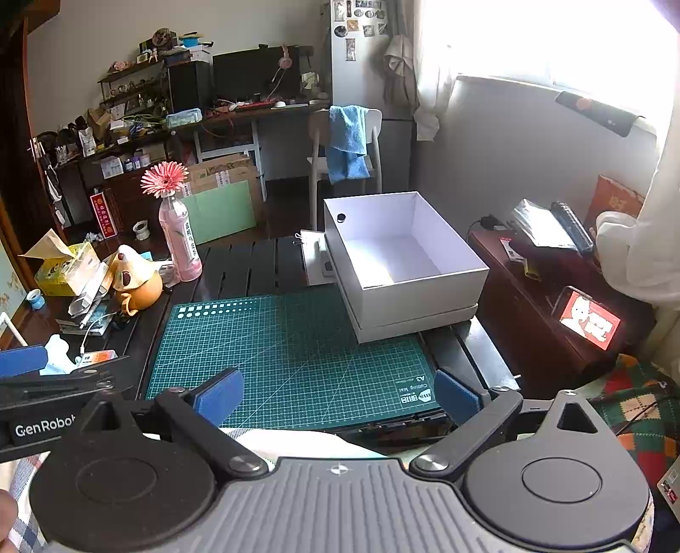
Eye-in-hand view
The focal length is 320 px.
**Question:** What depth would a depth sensor at the camera report for the spot at pixel 166,332? [centimetres]
**Answer:** About 52 cm

**Question:** What distance is the spot at pixel 450,170 from the camera at? [centimetres]
**Answer:** About 147 cm

**Question:** Taking depth into account, what's the distance between the spot at pixel 346,250 and the spot at pixel 562,191? [centimetres]
**Answer:** About 78 cm

**Question:** Can you see whether the spot at pixel 548,195 or the spot at pixel 217,89 is farther from the camera?
**Answer:** The spot at pixel 217,89

**Question:** Along the camera's optical axis, how much farther is the spot at pixel 562,191 than the spot at pixel 346,250? [centimetres]
**Answer:** About 28 cm

**Question:** What's the distance to the spot at pixel 428,206 from the camera position? [centimetres]
**Answer:** About 61 cm

**Question:** How far apart, point to point, are the spot at pixel 217,89 and the spot at pixel 548,195? [centimetres]
**Answer:** About 208 cm

